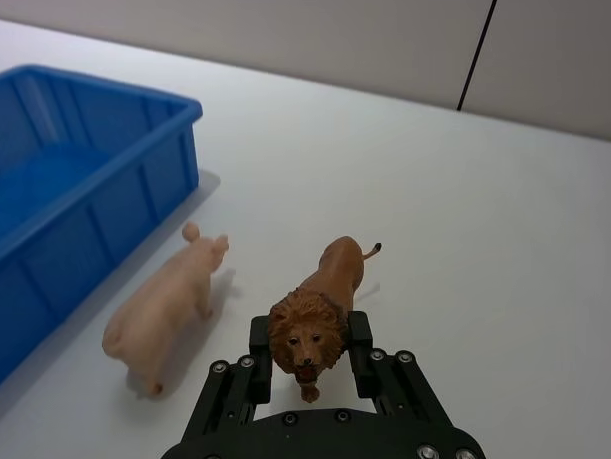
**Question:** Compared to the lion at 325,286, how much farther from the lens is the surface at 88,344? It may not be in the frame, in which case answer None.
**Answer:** Depth difference is 4.8 cm.

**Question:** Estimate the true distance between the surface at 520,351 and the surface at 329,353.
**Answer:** They're about 14.6 cm apart.

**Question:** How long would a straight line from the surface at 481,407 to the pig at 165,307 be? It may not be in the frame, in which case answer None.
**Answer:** I get 17.3 cm.

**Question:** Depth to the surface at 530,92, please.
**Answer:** Maybe 43.4 cm.

